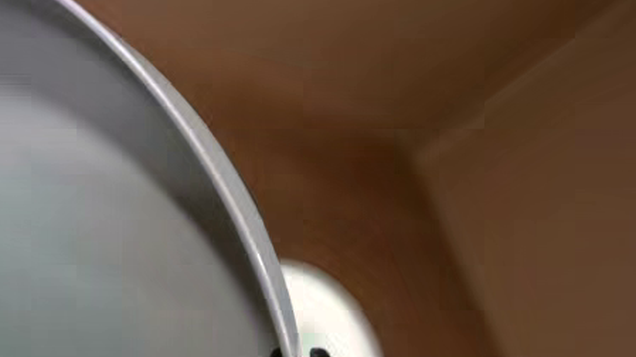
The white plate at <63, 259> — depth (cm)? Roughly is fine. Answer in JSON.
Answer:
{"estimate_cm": 13}
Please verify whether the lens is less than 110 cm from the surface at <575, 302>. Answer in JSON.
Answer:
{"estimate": true}
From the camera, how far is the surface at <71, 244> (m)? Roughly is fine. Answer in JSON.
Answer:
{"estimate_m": 0.12}
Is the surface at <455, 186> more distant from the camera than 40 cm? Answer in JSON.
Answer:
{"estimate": true}
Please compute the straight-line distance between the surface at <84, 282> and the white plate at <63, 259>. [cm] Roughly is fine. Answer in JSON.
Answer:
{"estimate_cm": 1}
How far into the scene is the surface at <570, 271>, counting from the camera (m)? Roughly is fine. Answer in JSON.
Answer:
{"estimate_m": 0.66}
